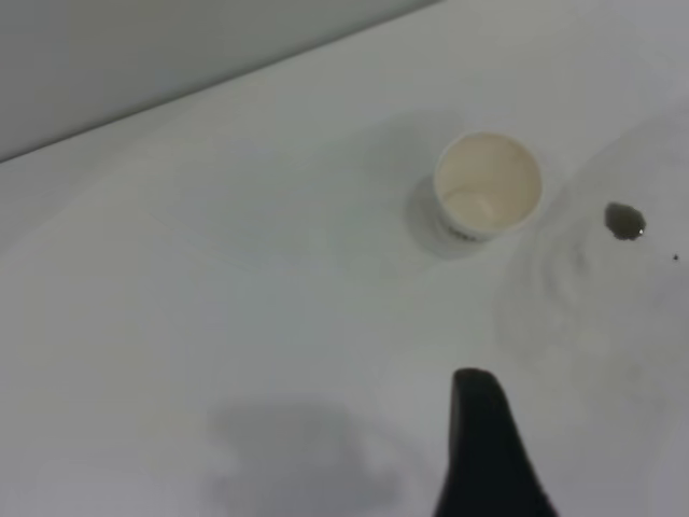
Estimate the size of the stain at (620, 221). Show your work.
Actual size ~ 3.9 cm
Edges: (605, 221), (645, 221)
Size in the image = 645 - 605 = 40 px
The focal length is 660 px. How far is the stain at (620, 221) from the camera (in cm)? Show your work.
Depth = focal length * actual size / size in the image = 660 * 3.9 / 40 = 64.3 cm
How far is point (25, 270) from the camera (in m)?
0.656
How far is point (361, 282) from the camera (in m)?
0.649
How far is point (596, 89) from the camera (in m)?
0.688
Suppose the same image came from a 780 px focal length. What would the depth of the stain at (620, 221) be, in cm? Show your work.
Depth = focal length * actual size / size in the image = 780 * 3.9 / 40 = 76.0 cm
